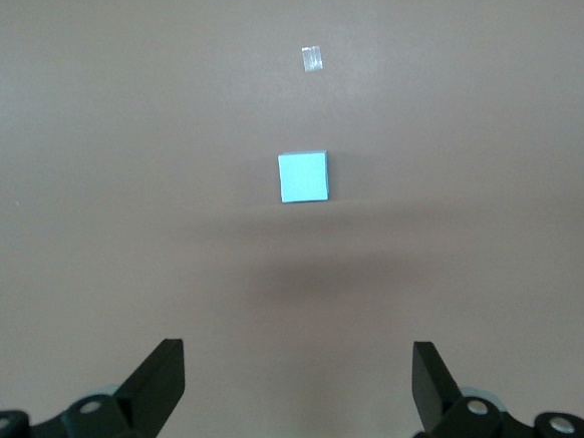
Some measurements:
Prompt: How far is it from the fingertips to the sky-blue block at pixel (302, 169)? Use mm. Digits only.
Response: 341

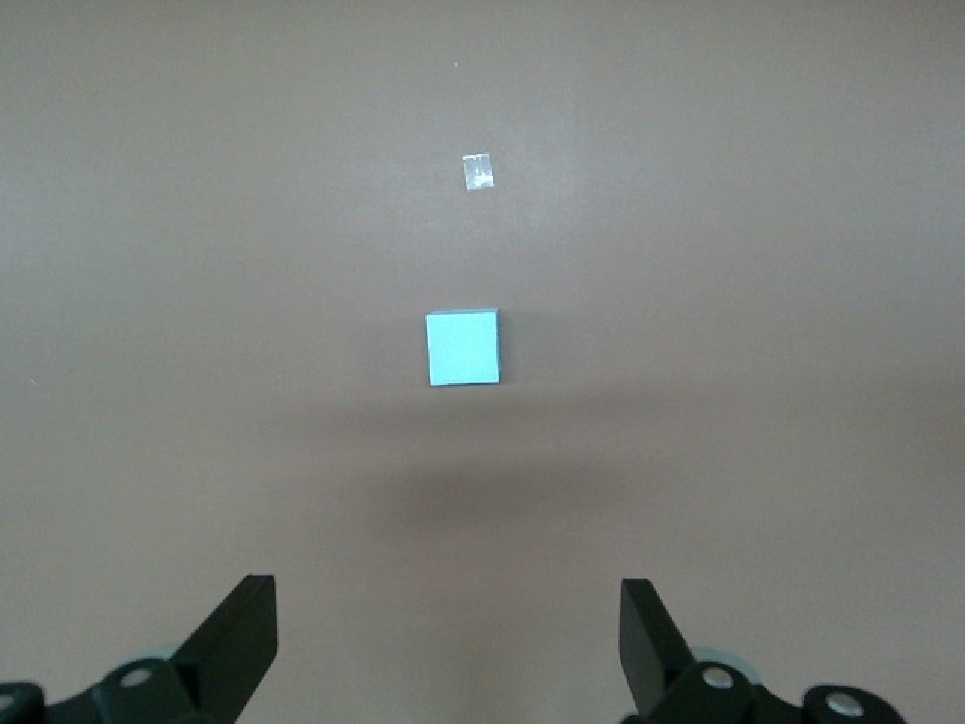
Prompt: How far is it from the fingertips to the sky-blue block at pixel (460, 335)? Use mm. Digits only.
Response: 339

